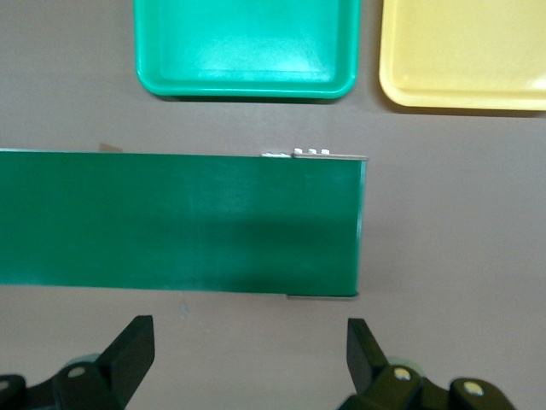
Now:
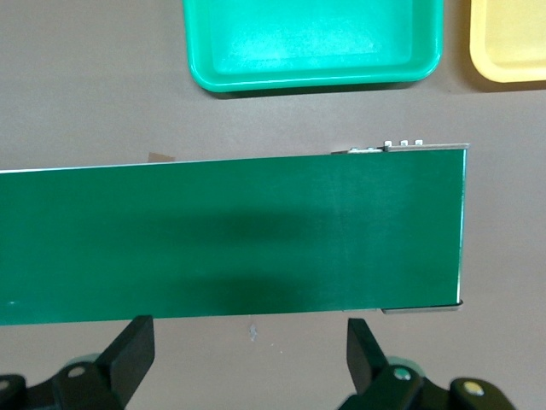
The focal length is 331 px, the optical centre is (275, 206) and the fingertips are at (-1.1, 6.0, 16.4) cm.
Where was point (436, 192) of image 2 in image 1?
[337, 196]
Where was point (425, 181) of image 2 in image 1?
[327, 186]
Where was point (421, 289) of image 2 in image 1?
[323, 280]
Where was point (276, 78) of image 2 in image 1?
[215, 86]
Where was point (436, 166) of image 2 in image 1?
[337, 173]
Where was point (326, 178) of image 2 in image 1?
[245, 177]
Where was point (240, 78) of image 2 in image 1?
[183, 84]
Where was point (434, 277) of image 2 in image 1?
[335, 270]
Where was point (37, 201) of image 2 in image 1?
out of view
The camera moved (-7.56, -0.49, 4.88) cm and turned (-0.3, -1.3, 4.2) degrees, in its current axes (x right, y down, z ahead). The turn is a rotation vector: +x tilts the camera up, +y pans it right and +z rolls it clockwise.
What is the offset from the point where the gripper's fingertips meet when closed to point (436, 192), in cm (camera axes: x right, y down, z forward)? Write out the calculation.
In image 1: (337, 196)
Lens distortion: small
With the camera's turn undone = (337, 196) rotated by (0.3, 1.3, -4.2) degrees = (344, 189)
Parallax in x = 344 − 436 = -92 px
Pixels from centre = 344 − 275 = 69 px
Depth = (focal length × move right − pixels from centre × move ahead) / parallax = (331 × (-7.56) − 69 × 4.88) / (-92) = (-2502.36 − 336.72) / (-92) = -2839.08 / (-92) = 30.9 cm
Right of the camera ≈ 15.2 cm
Down from the camera ≈ -1.3 cm
Offset = (right, down, depth) − fingertips = (15.2, -1.3, 30.9) − (-1.1, 6.0, 16.4) = (16.3, -7.3, 14.5) cm
Would closing now pinch that exact spot? no
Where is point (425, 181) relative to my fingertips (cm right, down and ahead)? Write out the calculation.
In image 1: (327, 186)
Lens distortion: small
With the camera's turn undone = (327, 186) rotated by (0.3, 1.3, -4.2) degrees = (333, 180)
Parallax in x = 333 − 425 = -92 px
Pixels from centre = 333 − 275 = 58 px
Depth = (focal length × move right − pixels from centre × move ahead) / parallax = (331 × (-7.56) − 58 × 4.88) / (-92) = (-2502.36 − 283.04) / (-92) = -2785.4 / (-92) = 30.3 cm
Right of the camera = (x − centre x) × depth / focal length = (425 − 275) × 30.3 / 331 = 13.7 cm
Down from the camera = (y − centre y) × depth / focal length = (181 − 206) × 30.3 / 331 = -2.3 cm
Offset = (right, down, depth) − fingertips = (13.7, -2.3, 30.3) − (-1.1, 6.0, 16.4) = (14.8, -8.3, 13.9) cm
Would closing now pinch that exact spot? no
